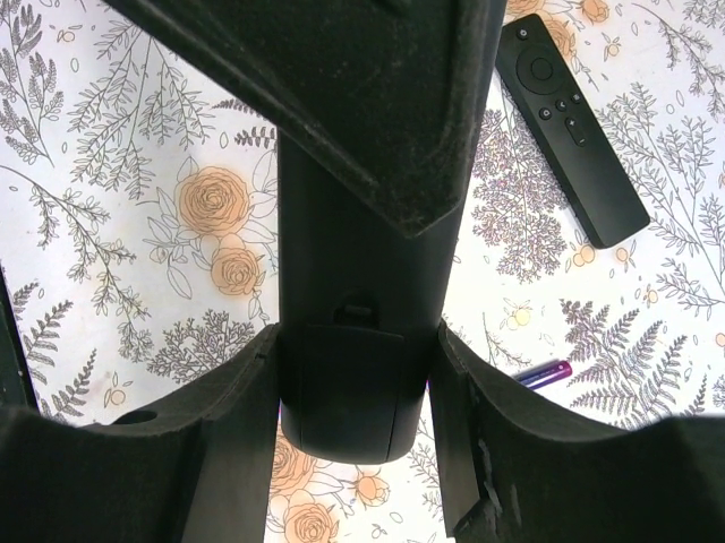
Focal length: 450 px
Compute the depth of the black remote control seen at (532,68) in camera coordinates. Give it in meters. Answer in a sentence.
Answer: The black remote control seen at (532,68) appears at a camera distance of 0.267 m.
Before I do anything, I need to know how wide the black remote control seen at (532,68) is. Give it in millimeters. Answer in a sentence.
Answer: Side to side, the width of the black remote control seen at (532,68) is about 38 mm.
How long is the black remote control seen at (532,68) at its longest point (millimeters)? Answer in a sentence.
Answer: The estimated length of the black remote control seen at (532,68) is 148 mm.
